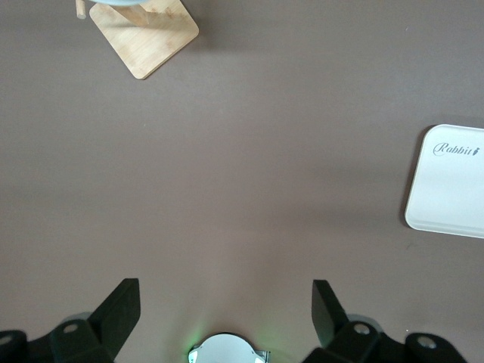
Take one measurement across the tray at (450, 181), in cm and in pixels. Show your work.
True size ≈ 22.4 cm
Edges: (442, 233), (455, 126)
Size in pixels = √((455 − 442)² + (233 − 126)²) = 108 px
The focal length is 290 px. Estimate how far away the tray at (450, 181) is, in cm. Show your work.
Depth = focal length × true size ÷ size in pixels = 290 × 22.4 ÷ 108 = 60.1 cm
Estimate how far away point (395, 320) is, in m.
0.67
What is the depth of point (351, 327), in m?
0.11
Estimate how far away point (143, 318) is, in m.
0.71
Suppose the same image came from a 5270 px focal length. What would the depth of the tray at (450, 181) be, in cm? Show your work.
Depth = focal length × true size ÷ size in pixels = 5270 × 22.4 ÷ 108 = 1093.0 cm
